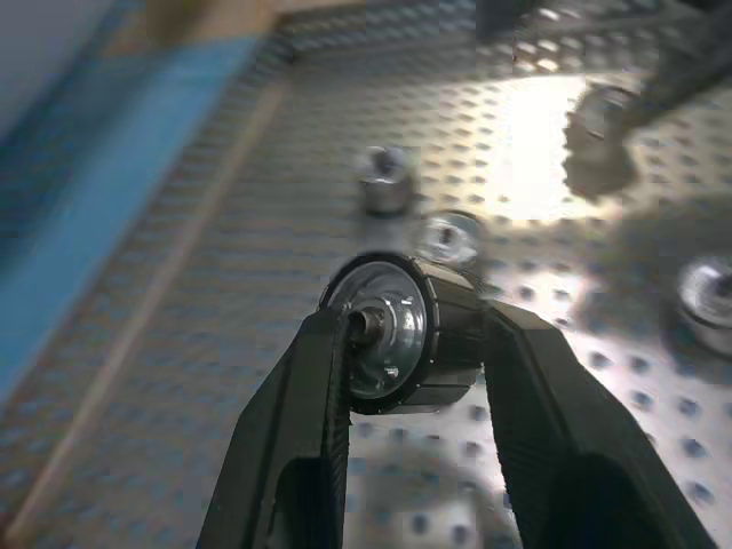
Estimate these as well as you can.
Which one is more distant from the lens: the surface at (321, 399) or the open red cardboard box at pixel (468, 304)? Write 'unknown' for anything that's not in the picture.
unknown
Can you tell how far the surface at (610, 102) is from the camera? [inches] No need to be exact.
9 inches.
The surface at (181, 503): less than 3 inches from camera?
Nope.
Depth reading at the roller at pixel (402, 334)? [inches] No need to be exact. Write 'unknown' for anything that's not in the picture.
4 inches.
